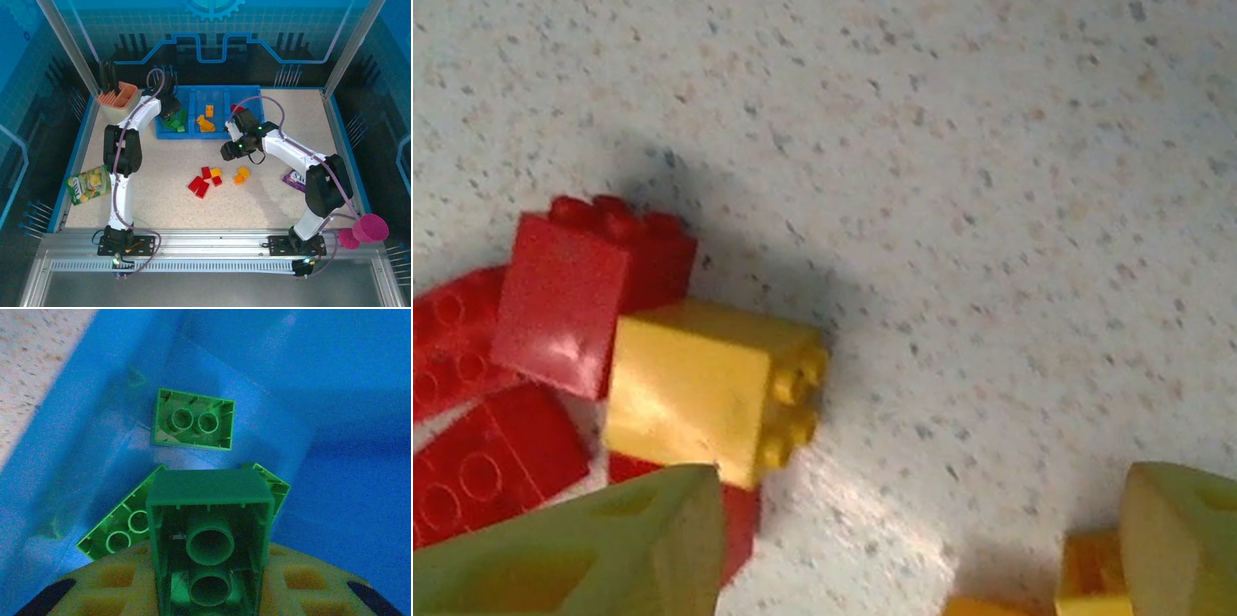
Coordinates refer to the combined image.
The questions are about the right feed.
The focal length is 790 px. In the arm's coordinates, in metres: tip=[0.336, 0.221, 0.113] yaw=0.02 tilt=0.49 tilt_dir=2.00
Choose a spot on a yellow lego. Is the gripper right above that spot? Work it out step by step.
Yellow lego: pixel (709, 391)
Where the gripper would land: (1007, 350)
Offset right in the image ≈ -0.063 m
Offset up in the image ≈ -0.005 m
Image right, in the arm's axes = (cos(yaw), sin(yaw)) = (cos(0.02), sin(0.02)) = (1.000, 0.020)
Image up, in the arm's axes = (-sin(yaw), cos(yaw)) = (-0.020, 1.000)
Move = offset right × image right + offset up × image up = -0.063 × (1.000, 0.020) + (-0.005) × (-0.020, 1.000) = (-0.063, -0.006) m
New position = tip + move = (0.336, 0.221) + (-0.063, -0.006) = (0.273, 0.215) m
Distance to move = √((-0.063)² + (-0.006)²) = 0.063 m
Lined up (within 0.02 m)? 0.063 ≥ 0.02, so no
